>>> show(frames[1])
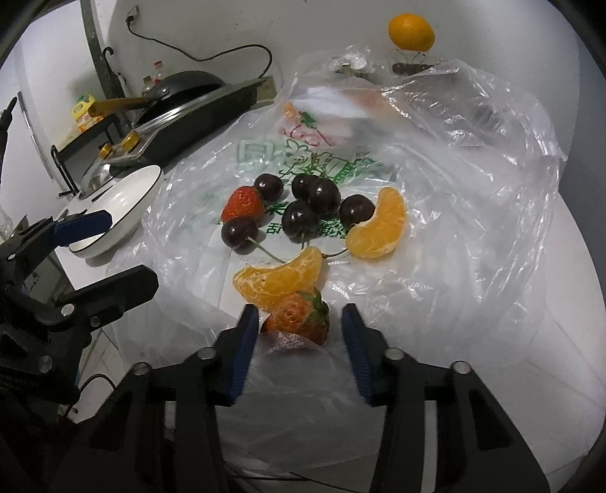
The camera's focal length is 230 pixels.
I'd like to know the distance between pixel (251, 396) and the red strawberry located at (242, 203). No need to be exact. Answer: 139 millimeters or so.
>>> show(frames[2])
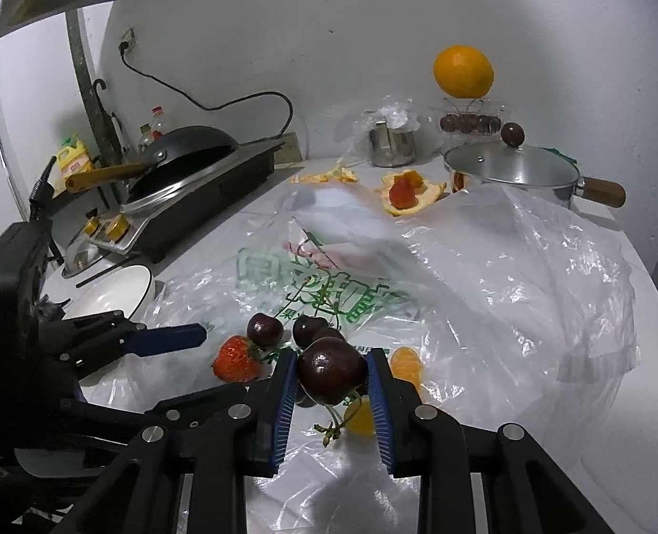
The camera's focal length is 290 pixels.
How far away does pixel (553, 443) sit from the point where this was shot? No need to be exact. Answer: It's 107 millimeters away.
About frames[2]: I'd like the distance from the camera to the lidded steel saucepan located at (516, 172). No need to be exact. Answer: Somewhere near 254 millimeters.
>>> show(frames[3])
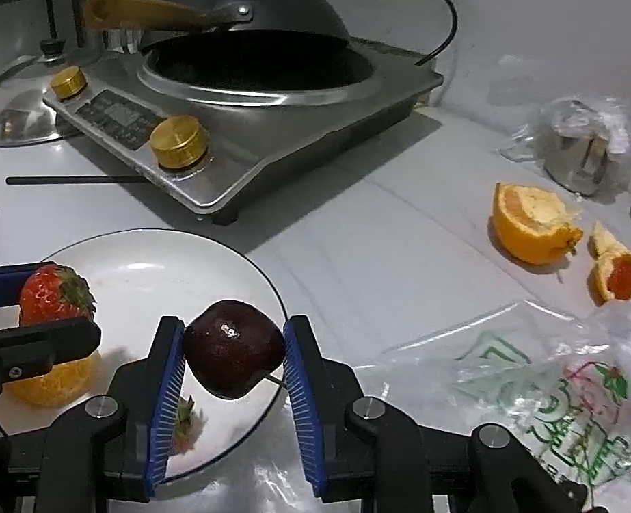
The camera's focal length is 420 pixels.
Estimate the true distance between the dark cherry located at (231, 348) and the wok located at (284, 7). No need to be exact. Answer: Roughly 456 millimeters in a straight line.
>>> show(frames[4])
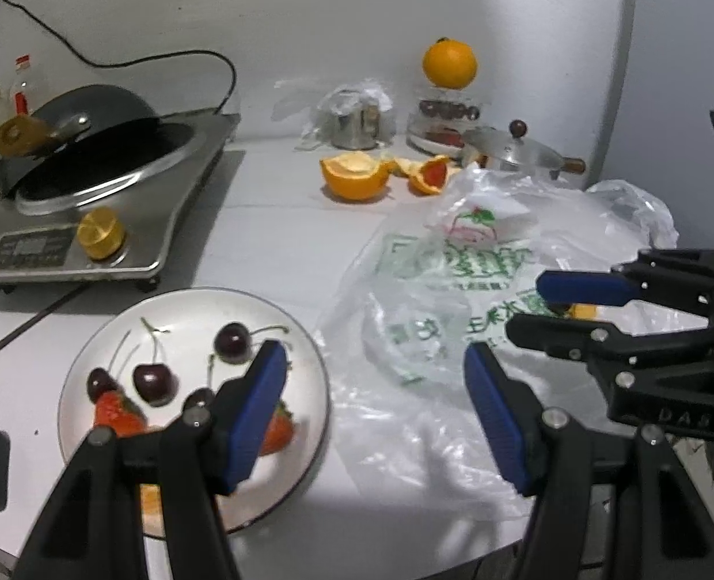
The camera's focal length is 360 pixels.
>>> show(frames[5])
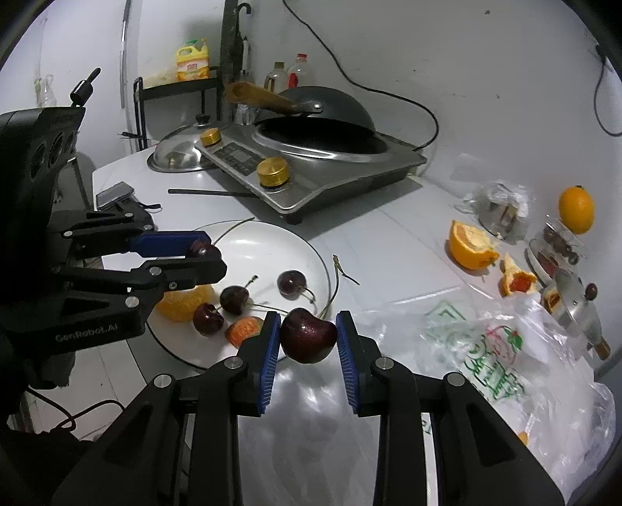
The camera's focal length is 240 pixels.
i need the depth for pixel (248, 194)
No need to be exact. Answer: Pixel (248, 194) sits about 392 millimeters away.
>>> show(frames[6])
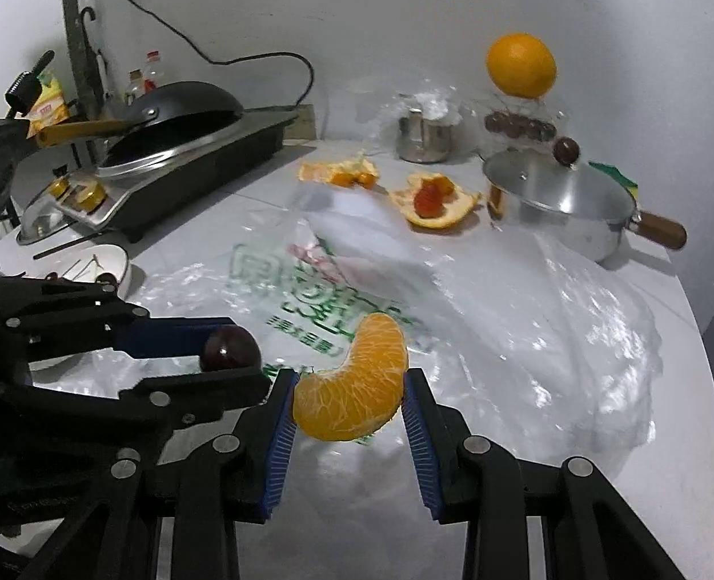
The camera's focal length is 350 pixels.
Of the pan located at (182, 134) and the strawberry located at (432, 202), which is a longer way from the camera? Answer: The pan, I'd say.
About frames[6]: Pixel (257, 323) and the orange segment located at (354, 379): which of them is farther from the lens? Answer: The more distant is pixel (257, 323).
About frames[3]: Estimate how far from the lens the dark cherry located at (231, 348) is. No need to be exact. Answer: About 110 millimeters from the camera.
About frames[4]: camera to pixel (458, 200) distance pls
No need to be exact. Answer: The camera is 298 millimeters from pixel (458, 200).
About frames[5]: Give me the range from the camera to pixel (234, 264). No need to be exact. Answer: Maybe 263 millimeters.
